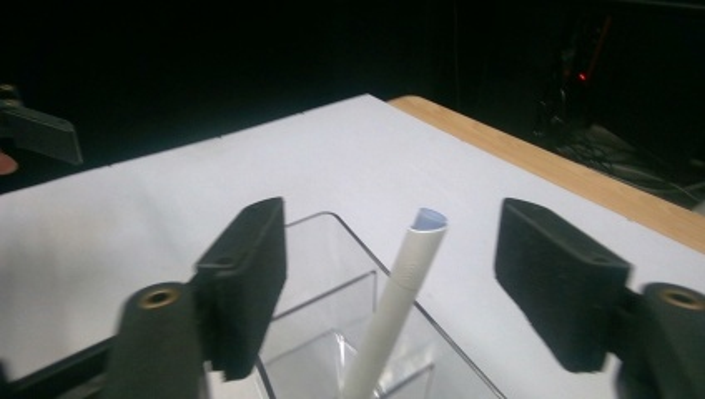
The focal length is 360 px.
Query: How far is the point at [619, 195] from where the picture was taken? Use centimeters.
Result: 39.8 cm.
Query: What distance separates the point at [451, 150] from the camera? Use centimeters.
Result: 45.0 cm.
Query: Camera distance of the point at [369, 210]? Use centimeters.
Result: 35.7 cm.
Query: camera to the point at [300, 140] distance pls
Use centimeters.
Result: 48.0 cm.
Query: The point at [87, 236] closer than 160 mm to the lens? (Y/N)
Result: N.
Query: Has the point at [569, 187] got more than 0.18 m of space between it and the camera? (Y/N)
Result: Y.
